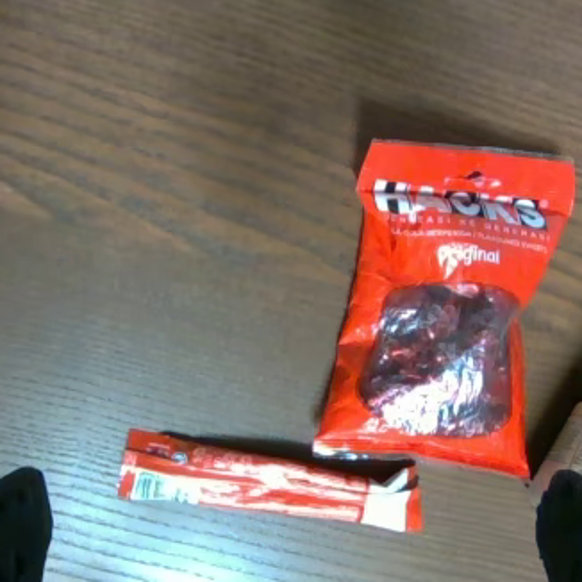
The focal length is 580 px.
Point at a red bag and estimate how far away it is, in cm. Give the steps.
Pixel: (466, 206)
Opposite edges: (421, 456), (473, 148)
Span in pixels = sqrt((473 - 421)^2 + (456 - 148)^2) = 312 px
Actual span: about 15.2 cm
Distance = focal length * actual span / span in pixels = 580 * 15.2 / 312 = 28.3 cm
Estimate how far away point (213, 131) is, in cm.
29.2
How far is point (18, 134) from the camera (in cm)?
27.9
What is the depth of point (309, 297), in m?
0.300
